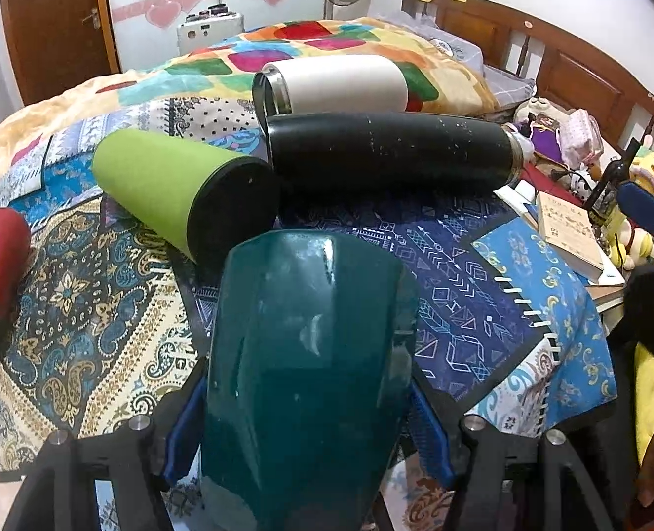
* **pixel [287, 102] depth value:** 22 centimeters
* **pixel [416, 147] camera range:** 18 centimeters
* **true distance pixel [474, 388] to pixel [416, 147]:** 15 centimeters
* **sensor-to-pixel [394, 236] distance:** 20 centimeters
* **more remote of pixel [295, 90] and pixel [539, 128]:** pixel [539, 128]
* **range to pixel [520, 308]:** 16 centimeters
* **pixel [474, 388] observed depth:** 13 centimeters
